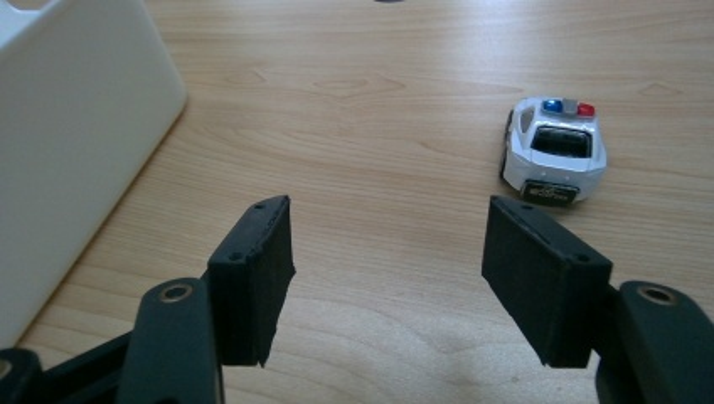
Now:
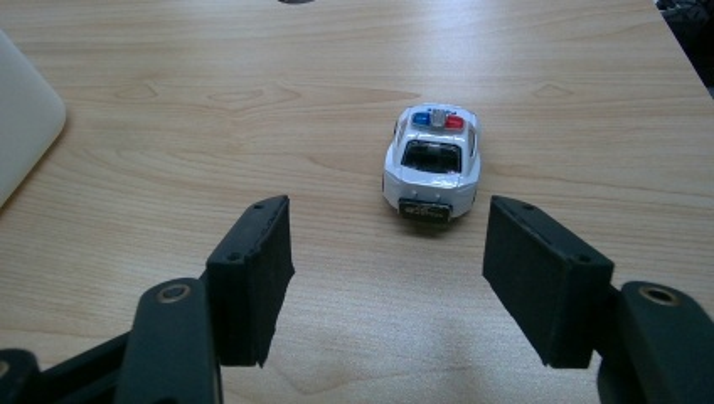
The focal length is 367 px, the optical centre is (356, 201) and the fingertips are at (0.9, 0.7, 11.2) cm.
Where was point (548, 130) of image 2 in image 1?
[658, 127]
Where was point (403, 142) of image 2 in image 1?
[532, 127]
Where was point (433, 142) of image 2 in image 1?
[563, 128]
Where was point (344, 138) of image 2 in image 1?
[453, 126]
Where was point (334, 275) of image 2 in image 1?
[460, 248]
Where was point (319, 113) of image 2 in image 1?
[425, 103]
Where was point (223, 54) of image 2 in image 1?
[324, 46]
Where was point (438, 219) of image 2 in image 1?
[560, 202]
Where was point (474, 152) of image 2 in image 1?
[599, 140]
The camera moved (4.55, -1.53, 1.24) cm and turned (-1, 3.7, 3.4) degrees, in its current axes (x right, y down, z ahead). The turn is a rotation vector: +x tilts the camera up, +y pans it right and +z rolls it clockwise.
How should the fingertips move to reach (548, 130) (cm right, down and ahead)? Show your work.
Match in image 1: (658, 127)
Lens distortion: small
With the camera's turn undone = (658, 127) rotated by (1, -3.7, -3.4) degrees = (617, 108)
Disparity in x = 617 − 548 = 69 px
Pixels from centre = 617 − 356 = 261 px
Depth = (focal length × move right − pixels from centre × move ahead) ÷ disparity = (367 × 4.55 − 261 × 1.24) ÷ 69 = (1669.85 − 323.64) ÷ 69 = 1346.21 ÷ 69 = 19.5 cm
Right of the camera = (x − centre x) × depth ÷ focal length = (548 − 356) × 19.5 ÷ 367 = 10.2 cm
Down from the camera = (y − centre y) × depth ÷ focal length = (130 − 201) × 19.5 ÷ 367 = -3.8 cm
From the fingertips = (right, down, depth) − fingertips = (10.2, -3.8, 19.5) − (0.9, 0.7, 11.2) = (9.3, -4.5, 8.3) cm
If I closed now, would that point be between the fingertips? no
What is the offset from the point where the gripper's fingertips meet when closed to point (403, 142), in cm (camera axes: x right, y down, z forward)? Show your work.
Match in image 1: (532, 127)
Lens distortion: small
With the camera's turn undone = (532, 127) rotated by (1, -3.7, -3.4) degrees = (500, 113)
Disparity in x = 500 − 403 = 97 px
Pixels from centre = 500 − 356 = 144 px
Depth = (focal length × move right − pixels from centre × move ahead) ÷ disparity = (367 × 4.55 − 144 × 1.24) ÷ 97 = (1669.85 − 178.56) ÷ 97 = 1491.29 ÷ 97 = 15.4 cm
Right of the camera = (x − centre x) × depth ÷ focal length = (403 − 356) × 15.4 ÷ 367 = 2.0 cm
Down from the camera = (y − centre y) × depth ÷ focal length = (142 − 201) × 15.4 ÷ 367 = -2.5 cm
From the fingertips = (right, down, depth) − fingertips = (2.0, -2.5, 15.4) − (0.9, 0.7, 11.2) = (1.1, -3.2, 4.2) cm
If I closed now, would that point be between the fingertips? no
